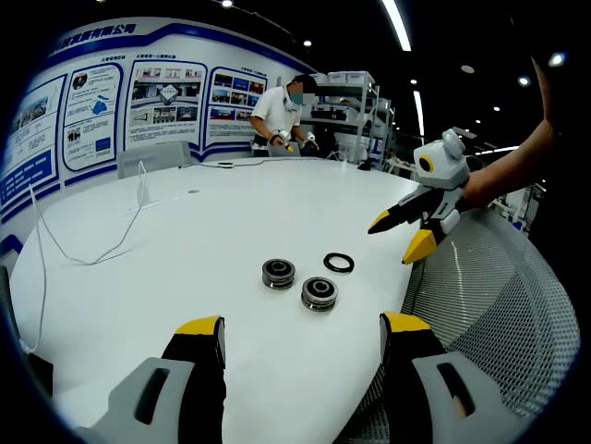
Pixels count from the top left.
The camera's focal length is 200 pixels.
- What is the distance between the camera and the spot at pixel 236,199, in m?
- Approximately 0.51 m.
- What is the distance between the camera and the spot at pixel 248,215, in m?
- Approximately 0.42 m.
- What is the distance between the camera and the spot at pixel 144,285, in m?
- Approximately 0.19 m.
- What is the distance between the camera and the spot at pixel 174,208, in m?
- Approximately 0.41 m.
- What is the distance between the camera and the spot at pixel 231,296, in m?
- Approximately 0.21 m.
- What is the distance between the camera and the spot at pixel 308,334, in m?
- Approximately 0.18 m.
